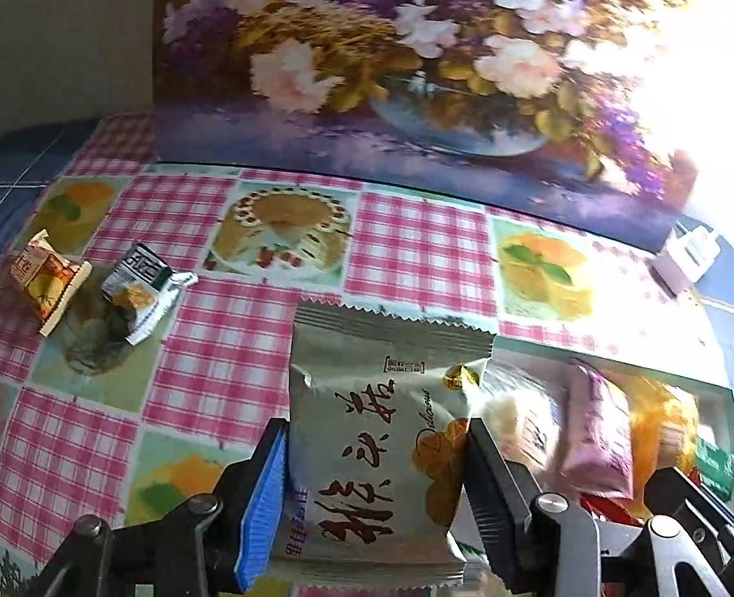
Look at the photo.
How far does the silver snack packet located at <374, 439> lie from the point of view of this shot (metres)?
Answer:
~0.108 metres
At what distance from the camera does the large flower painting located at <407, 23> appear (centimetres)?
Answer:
~28.5 centimetres
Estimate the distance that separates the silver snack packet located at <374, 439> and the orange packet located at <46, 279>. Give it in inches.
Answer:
~12.0 inches
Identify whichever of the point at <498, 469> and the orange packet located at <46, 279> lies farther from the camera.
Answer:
the orange packet located at <46, 279>
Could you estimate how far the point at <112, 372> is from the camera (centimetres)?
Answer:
~24.6 centimetres
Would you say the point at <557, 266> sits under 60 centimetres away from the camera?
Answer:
yes
